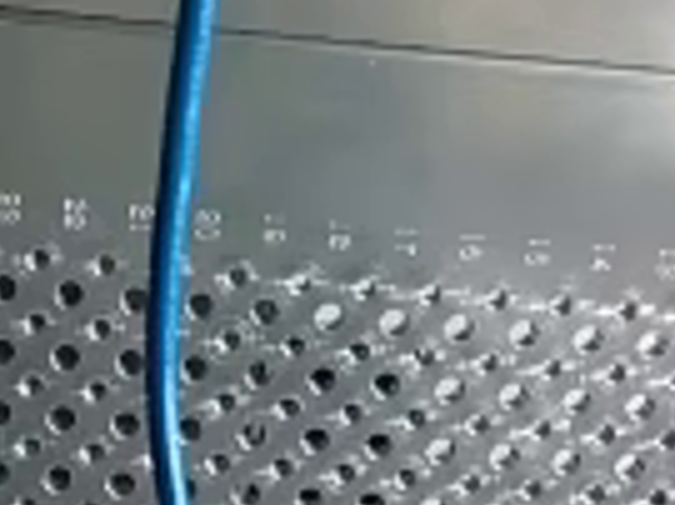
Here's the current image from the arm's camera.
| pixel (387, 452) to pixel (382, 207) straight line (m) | 0.078 |
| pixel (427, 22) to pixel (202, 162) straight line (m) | 0.076 |
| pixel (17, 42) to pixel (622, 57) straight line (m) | 0.174 |
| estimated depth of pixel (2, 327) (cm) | 45.2 |
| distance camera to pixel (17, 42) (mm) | 436 |
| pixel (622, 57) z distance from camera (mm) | 452 |
